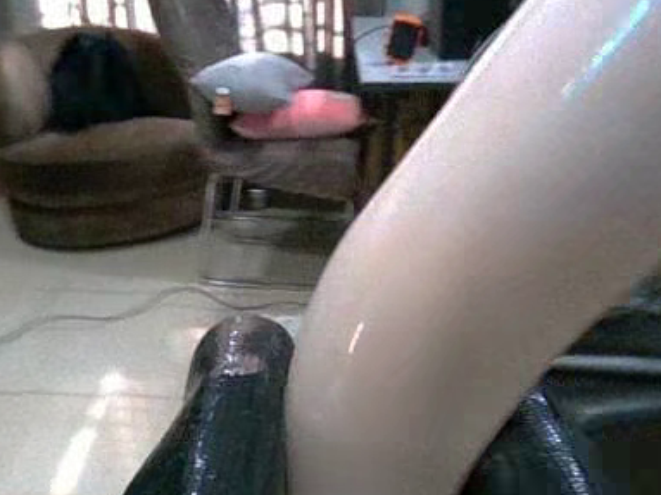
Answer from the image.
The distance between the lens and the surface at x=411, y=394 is 6.3 centimeters.
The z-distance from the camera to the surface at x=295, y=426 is 7.2 centimeters.
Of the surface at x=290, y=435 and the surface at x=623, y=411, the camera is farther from the surface at x=623, y=411.
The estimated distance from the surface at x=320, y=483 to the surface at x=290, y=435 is 0.6 centimeters.
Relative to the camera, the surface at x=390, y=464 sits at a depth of 6.5 centimeters.
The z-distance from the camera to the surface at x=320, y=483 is 7.0 centimeters.
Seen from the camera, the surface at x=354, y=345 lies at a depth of 6.5 centimeters.
